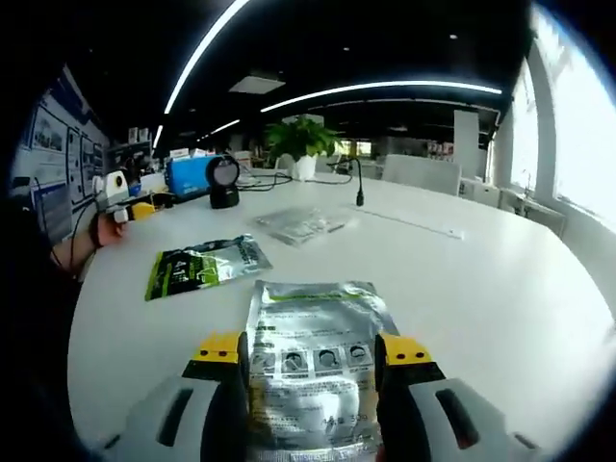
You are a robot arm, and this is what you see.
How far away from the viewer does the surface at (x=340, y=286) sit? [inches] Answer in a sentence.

Looking through the camera, the surface at (x=340, y=286) is about 7.8 inches away.

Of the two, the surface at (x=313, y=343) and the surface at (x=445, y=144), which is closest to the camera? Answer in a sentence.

Of the surface at (x=445, y=144) and the surface at (x=313, y=343), the one nearer the lens is the surface at (x=313, y=343).

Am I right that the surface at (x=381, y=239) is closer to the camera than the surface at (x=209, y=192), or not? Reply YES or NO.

YES

